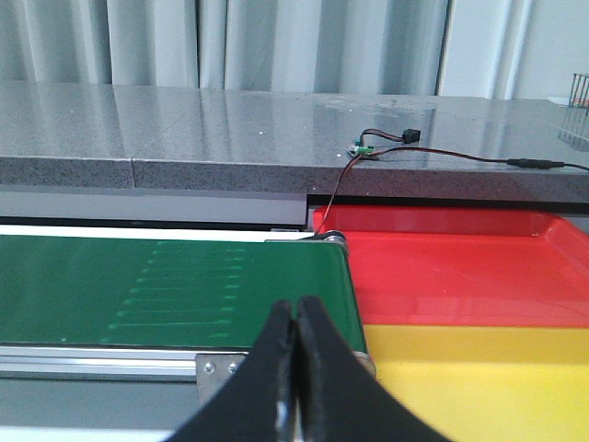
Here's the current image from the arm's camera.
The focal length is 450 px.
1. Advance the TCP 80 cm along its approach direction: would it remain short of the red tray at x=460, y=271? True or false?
False
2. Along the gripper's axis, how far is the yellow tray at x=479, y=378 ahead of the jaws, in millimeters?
Roughly 196 mm.
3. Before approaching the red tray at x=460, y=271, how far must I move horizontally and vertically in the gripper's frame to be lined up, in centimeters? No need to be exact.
The sideways and vertical offset from the gripper's axis to the red tray at x=460, y=271 is 19 cm to the right and 18 cm down.
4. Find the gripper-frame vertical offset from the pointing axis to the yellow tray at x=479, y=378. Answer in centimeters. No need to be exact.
The TCP, moving up or down in the gripper's own frame to center on the yellow tray at x=479, y=378, needs to go 18 cm down.
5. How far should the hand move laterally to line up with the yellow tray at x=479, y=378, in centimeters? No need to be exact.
14 cm to the right to line up with the yellow tray at x=479, y=378.
